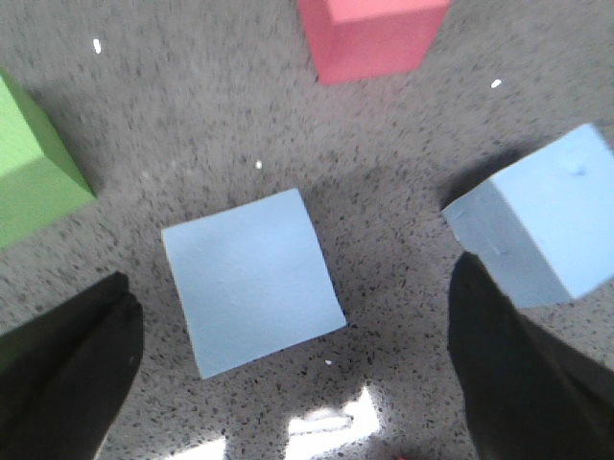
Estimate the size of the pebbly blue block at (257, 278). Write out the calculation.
Actual span ≈ 5.7 cm
Edges: (182, 304), (322, 256)
Span in pixels = √((322 - 182)² + (304 - 256)²) = 148 px
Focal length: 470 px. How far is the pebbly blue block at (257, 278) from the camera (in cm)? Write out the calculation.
Distance = focal length · actual span / span in pixels = 470 · 5.7 / 148 = 18.1 cm
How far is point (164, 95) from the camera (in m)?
0.27
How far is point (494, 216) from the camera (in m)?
0.21
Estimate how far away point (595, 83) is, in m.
0.29
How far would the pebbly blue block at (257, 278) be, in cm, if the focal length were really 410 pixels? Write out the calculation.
Distance = focal length · actual span / span in pixels = 410 · 5.7 / 148 = 15.8 cm
